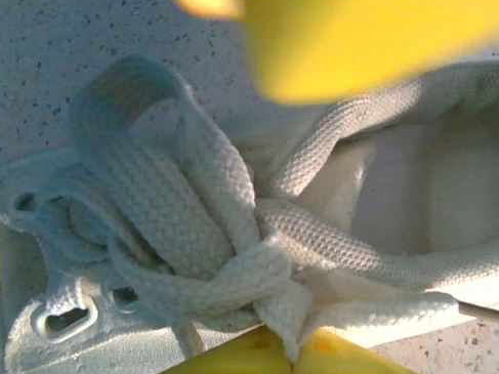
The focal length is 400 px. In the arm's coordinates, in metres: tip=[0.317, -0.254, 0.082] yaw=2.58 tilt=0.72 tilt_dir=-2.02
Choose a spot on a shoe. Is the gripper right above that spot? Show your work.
Shoe: at (492, 193)
Going straight down, the gripper lands at: (310, 328)
Error right in the image ~ 0.064 m
Error up in the image ~ 0.046 m
Image right, in the arm's axes = (cos(yaw), sin(yaw)) = (cos(2.58), sin(2.58)) = (-0.846, 0.533)
Image up, in the arm's axes = (-sin(yaw), cos(yaw)) = (-0.533, -0.846)
Move = error right * image right + error up * image up = 0.064 * (-0.846, 0.533) + 0.046 * (-0.533, -0.846) = (-0.079, -0.005) m
New position = tip + move = (0.317, -0.254) + (-0.079, -0.005) = (0.238, -0.259) m
Length of the move = sqrt((-0.079)**2 + (-0.005)**2) = 0.079 m
Lined up (within 0.02 m)? 0.079 >= 0.02, so no
